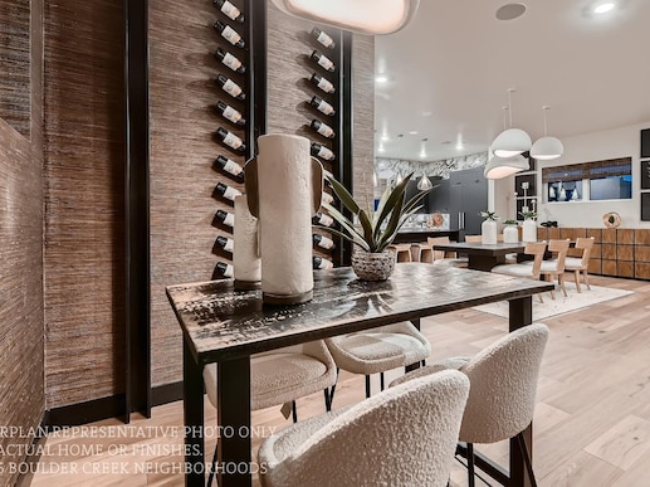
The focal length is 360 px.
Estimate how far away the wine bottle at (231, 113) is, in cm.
222.7
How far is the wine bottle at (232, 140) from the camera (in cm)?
222.5
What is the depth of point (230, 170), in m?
2.219
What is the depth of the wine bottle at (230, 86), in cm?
221.9
